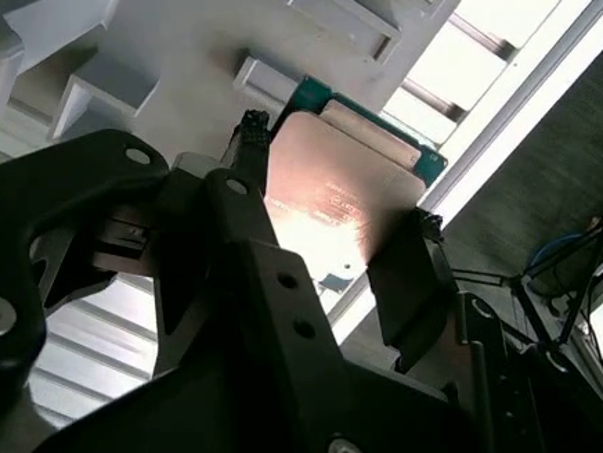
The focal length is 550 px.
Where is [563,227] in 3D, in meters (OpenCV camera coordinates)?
(0.638, 0.004, 1.344)

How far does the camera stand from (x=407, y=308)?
13.3cm

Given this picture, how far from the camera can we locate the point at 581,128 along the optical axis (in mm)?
1201

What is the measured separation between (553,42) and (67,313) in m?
0.345

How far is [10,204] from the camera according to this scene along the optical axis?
0.079 metres

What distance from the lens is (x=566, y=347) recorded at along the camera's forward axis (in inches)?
41.82

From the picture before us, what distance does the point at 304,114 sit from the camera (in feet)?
0.438

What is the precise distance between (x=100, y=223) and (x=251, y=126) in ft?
0.174

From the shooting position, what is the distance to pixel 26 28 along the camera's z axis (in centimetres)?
17.3

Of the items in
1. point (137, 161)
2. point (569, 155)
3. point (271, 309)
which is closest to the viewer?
point (271, 309)

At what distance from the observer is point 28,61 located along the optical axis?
189mm

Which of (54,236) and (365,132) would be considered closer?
(54,236)

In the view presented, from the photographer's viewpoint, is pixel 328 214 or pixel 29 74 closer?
pixel 328 214

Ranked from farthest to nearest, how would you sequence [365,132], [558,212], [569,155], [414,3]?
[558,212] → [569,155] → [414,3] → [365,132]

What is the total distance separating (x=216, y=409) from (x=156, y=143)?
25.4cm

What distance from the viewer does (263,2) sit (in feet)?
0.866

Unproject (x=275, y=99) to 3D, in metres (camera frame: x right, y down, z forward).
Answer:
(-0.013, -0.064, 0.278)

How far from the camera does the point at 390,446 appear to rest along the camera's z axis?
0.075 meters

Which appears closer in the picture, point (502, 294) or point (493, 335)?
point (493, 335)

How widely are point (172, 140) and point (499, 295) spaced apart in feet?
3.900

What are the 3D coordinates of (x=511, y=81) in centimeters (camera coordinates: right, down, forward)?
(11.1, -7.7, 29.2)

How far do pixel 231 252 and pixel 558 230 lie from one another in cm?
141.3

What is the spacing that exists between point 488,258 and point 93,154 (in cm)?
140.0
